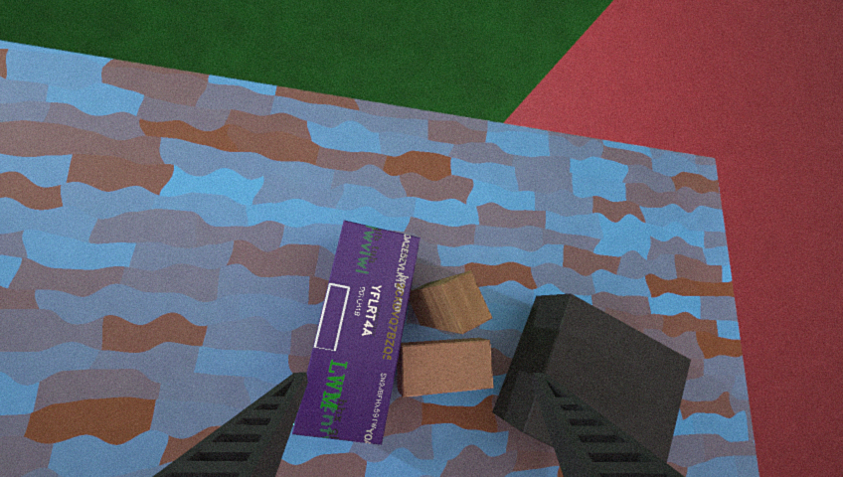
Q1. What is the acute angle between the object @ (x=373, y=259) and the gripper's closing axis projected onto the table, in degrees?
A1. 80 degrees

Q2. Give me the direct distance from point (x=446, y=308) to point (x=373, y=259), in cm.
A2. 4.9 cm

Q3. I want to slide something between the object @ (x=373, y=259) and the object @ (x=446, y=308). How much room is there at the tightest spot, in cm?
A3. 0.6 cm

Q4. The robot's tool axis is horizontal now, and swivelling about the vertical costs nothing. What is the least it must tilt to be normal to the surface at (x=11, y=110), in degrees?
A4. 90 degrees

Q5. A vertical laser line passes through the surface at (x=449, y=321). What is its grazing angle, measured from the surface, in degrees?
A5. 0 degrees

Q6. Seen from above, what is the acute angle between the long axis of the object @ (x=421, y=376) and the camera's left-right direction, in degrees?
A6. 2 degrees

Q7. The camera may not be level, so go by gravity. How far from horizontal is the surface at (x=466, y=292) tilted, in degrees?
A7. 0 degrees

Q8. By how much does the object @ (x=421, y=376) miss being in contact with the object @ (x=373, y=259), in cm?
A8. 0.6 cm

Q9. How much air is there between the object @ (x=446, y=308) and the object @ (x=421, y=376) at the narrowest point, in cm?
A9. 1.0 cm

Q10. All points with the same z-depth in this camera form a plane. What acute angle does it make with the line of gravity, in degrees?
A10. 73 degrees

